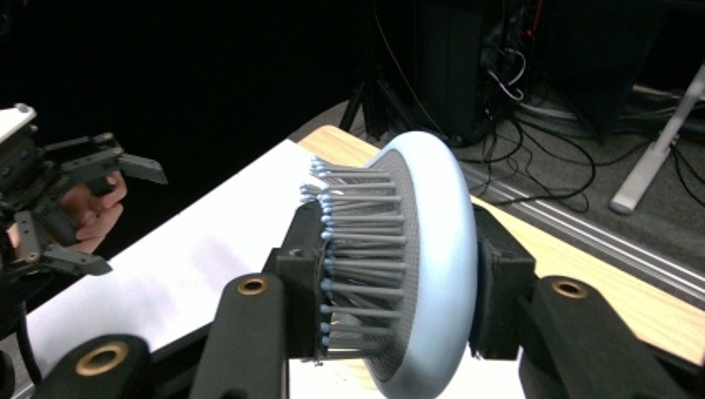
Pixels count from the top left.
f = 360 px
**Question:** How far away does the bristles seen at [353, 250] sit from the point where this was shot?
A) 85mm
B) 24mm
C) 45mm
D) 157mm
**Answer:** A

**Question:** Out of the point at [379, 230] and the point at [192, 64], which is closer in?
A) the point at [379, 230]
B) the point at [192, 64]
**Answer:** A

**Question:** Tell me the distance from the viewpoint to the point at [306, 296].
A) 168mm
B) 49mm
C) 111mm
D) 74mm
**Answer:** D

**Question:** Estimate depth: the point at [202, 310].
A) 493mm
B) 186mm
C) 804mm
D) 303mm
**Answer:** A

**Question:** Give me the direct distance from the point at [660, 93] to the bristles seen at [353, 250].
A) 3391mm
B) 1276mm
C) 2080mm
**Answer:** C

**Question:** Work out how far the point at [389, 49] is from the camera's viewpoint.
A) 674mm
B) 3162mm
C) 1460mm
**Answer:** C

